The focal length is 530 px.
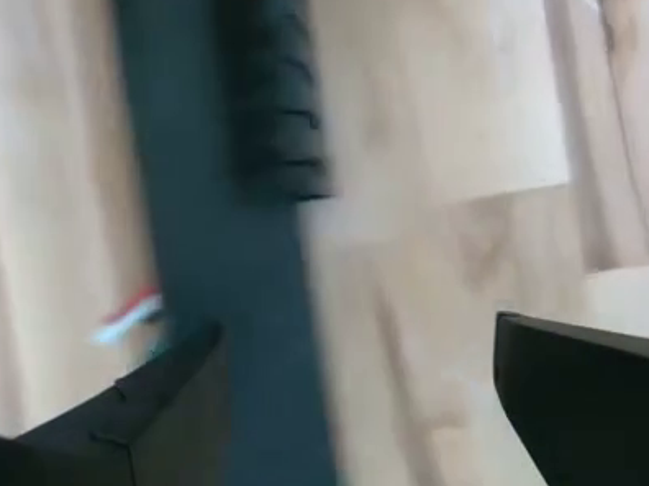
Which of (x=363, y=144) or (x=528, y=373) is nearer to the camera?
(x=528, y=373)

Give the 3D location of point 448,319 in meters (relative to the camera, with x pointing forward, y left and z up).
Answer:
(0.186, -0.043, -0.027)

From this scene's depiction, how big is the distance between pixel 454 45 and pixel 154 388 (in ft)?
0.514

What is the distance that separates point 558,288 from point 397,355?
0.059m

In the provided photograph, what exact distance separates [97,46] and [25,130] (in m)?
0.045

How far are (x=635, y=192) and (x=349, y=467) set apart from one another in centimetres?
13.7

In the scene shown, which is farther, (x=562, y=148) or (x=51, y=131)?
(x=51, y=131)

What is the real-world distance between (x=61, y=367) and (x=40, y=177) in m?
0.077

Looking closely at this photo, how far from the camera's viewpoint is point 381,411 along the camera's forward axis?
7.56 inches

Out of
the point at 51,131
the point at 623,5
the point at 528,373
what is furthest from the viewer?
the point at 51,131

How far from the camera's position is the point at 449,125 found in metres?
0.183

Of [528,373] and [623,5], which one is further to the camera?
[623,5]

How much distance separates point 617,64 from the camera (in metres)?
0.174

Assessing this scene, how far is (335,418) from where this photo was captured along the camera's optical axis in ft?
0.638

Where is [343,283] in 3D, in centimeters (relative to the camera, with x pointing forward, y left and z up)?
(19.2, -0.7, -1.5)

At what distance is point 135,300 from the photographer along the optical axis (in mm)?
205

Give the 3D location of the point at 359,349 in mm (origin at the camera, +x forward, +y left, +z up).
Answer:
(192, -13, -38)

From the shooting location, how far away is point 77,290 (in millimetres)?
209

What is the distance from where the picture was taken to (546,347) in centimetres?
8.8

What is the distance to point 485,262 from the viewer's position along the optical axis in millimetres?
183

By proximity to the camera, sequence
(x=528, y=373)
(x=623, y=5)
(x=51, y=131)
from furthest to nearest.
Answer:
(x=51, y=131), (x=623, y=5), (x=528, y=373)

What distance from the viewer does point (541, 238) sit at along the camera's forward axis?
7.10 inches
